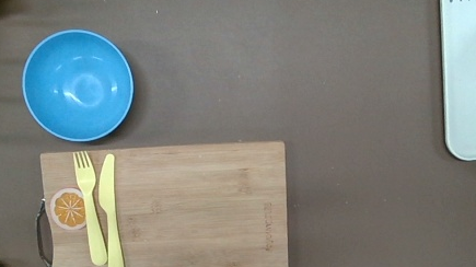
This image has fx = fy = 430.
Question: Which side of the image would the yellow knife at pixel (106, 184) move toward on its way to the wooden cutting board at pixel (201, 208), the left or the right?
Answer: Right.

Question: In the wrist camera's frame, what's the left/right, up/down and forward/back translation from the yellow knife at pixel (106, 184) to the orange at pixel (67, 208)?
Answer: Left: 5.4 cm / down: 3.3 cm / forward: 0.2 cm.

Question: From what you can see, is the orange at pixel (67, 208) too wide to fit between fingers opened to 1.9 cm?
Answer: Yes.

